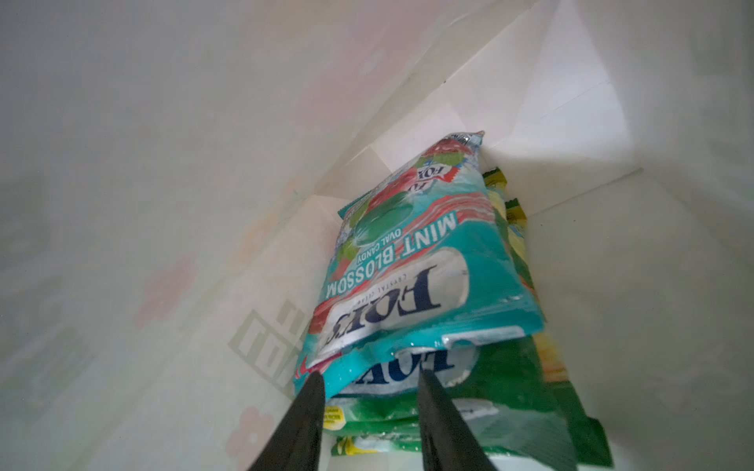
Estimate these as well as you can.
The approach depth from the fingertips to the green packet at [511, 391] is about 0.5 cm.
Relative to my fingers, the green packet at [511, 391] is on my right.
